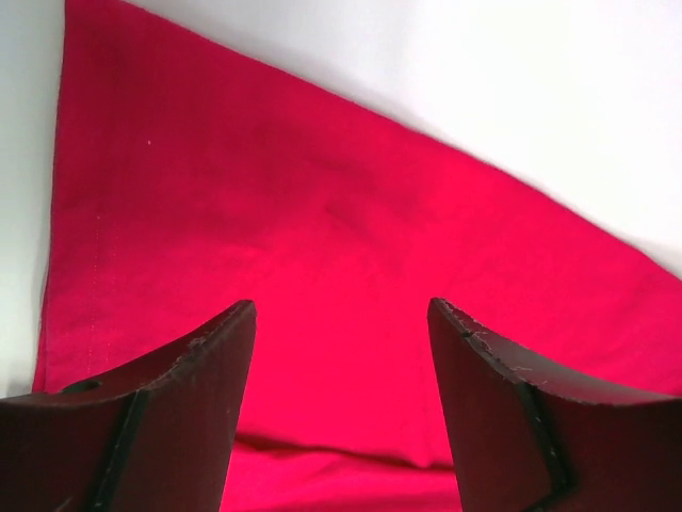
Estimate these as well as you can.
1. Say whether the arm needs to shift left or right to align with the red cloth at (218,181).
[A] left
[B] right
A
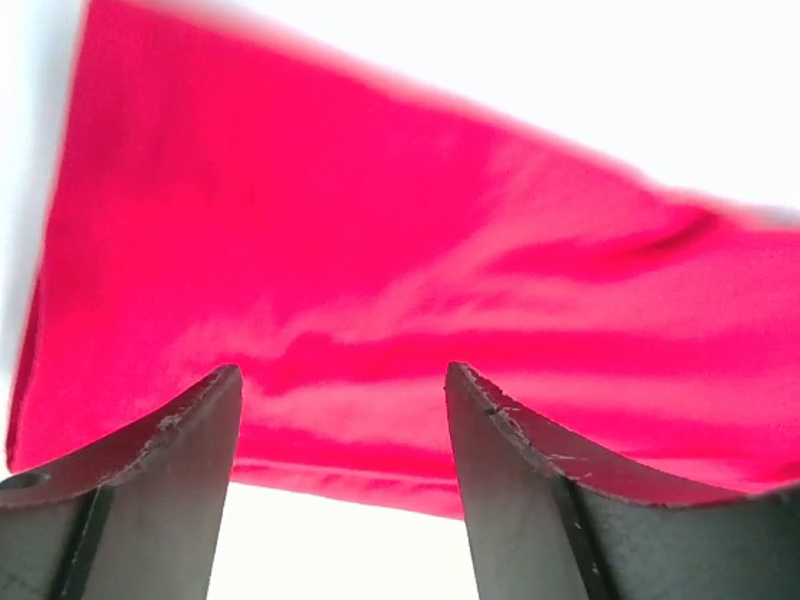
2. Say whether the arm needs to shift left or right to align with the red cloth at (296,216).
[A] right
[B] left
B
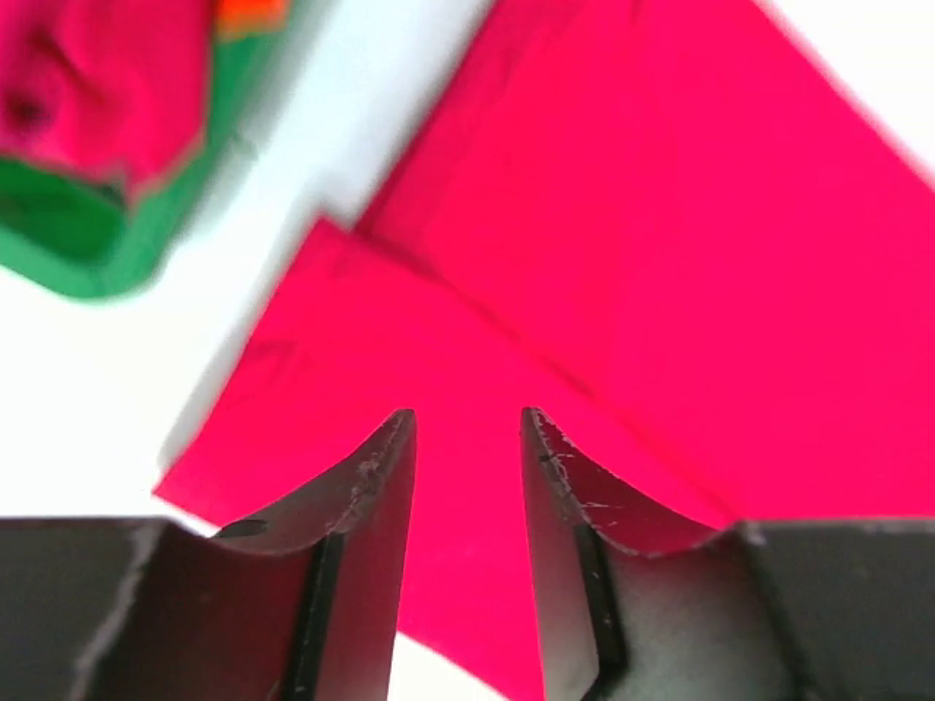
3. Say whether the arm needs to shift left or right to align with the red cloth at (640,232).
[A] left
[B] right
B
